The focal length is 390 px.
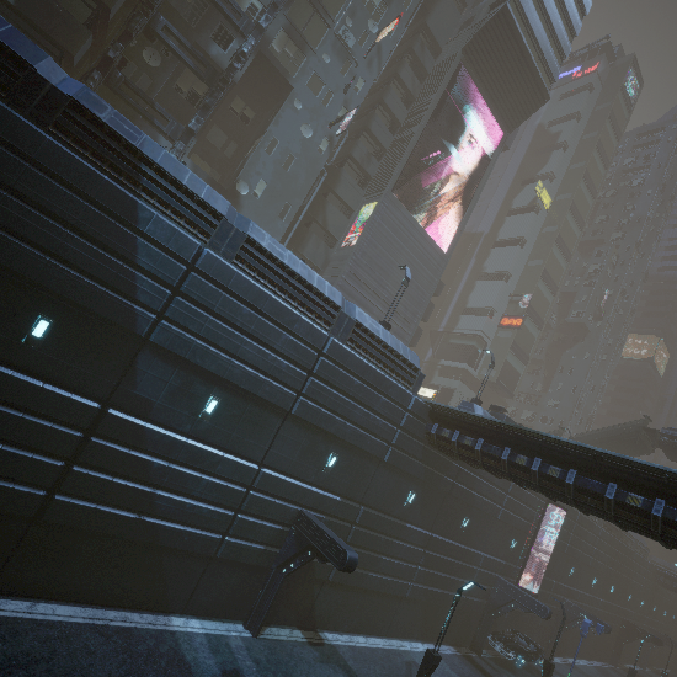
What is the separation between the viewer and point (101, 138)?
12012mm

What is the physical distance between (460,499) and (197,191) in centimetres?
2089

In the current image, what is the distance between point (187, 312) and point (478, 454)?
13628mm

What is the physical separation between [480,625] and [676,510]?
18.9 meters

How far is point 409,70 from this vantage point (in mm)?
35886

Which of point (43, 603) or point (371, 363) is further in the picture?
point (371, 363)

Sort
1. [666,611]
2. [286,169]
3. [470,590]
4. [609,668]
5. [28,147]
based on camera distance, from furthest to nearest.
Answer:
[666,611] → [609,668] → [286,169] → [470,590] → [28,147]

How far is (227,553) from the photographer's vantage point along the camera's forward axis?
48.2 feet

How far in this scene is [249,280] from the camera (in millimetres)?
14369

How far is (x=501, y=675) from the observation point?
75.7 ft

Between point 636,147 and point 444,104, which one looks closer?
point 444,104

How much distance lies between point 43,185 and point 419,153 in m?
50.8

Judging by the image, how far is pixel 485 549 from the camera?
82.5ft

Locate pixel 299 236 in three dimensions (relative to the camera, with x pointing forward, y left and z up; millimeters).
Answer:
(31141, 2989, 7831)

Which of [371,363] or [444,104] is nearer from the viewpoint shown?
[371,363]

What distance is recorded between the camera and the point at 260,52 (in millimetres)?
26951

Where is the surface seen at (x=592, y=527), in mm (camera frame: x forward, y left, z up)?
(34262, -22905, -17047)

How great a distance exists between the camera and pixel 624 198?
72817 mm

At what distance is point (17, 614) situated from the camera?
10.7m

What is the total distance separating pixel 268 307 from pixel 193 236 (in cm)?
346

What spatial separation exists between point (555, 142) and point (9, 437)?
7566cm

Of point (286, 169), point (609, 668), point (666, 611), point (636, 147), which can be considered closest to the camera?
point (286, 169)

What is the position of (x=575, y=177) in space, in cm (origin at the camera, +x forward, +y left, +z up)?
(6044, -3596, 2421)
